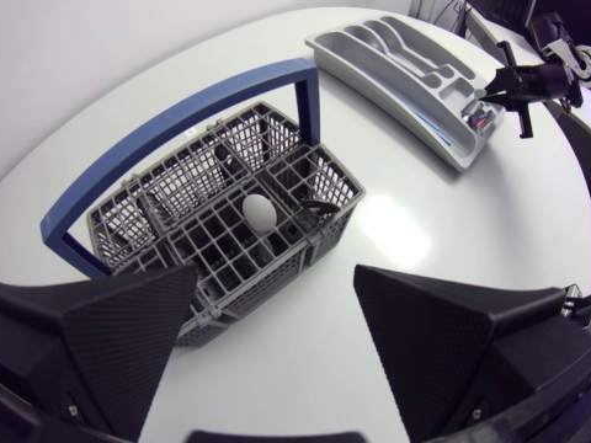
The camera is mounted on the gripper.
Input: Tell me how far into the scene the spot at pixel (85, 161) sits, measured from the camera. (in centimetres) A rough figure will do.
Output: 38cm
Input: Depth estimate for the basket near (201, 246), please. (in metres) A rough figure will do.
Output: 0.22m
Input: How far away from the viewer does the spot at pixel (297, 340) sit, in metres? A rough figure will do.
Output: 0.29m
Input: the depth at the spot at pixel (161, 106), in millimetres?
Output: 435mm
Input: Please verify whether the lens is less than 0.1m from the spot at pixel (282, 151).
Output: No
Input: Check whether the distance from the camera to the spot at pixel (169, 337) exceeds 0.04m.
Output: Yes
